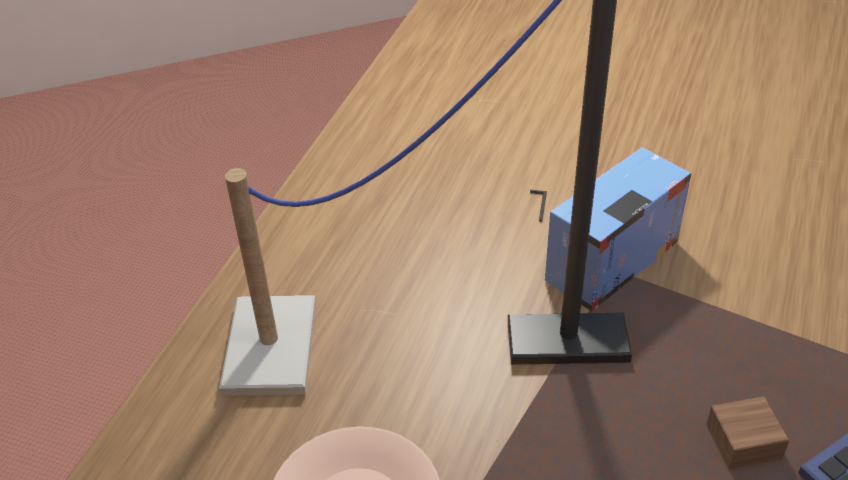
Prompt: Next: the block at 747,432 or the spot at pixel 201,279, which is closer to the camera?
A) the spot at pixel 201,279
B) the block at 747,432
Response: B) the block at 747,432

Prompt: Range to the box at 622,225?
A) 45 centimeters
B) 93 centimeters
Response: B) 93 centimeters

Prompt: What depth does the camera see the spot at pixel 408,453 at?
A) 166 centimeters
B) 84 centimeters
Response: B) 84 centimeters

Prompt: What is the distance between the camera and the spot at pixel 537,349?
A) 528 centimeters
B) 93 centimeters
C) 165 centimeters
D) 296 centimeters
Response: B) 93 centimeters

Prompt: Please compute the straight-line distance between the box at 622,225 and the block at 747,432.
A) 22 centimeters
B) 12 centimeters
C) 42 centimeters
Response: A) 22 centimeters

